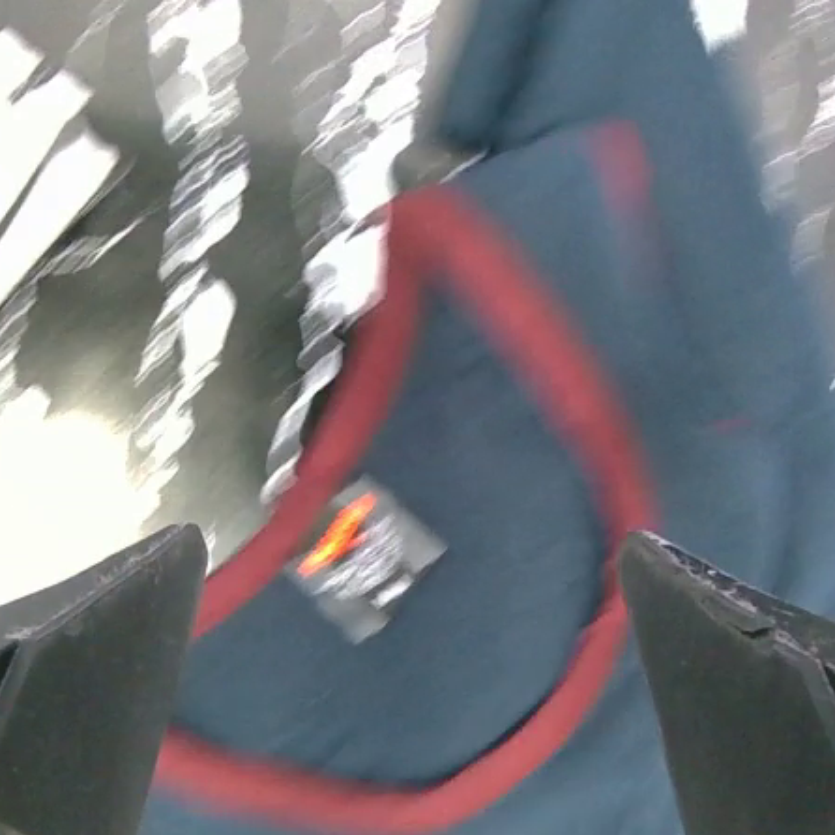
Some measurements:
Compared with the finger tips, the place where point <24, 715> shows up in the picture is lower.
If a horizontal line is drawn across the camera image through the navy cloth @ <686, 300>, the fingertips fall below it.
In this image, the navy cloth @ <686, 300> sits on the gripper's right.
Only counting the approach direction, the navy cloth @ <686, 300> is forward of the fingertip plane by 16.3 centimeters.
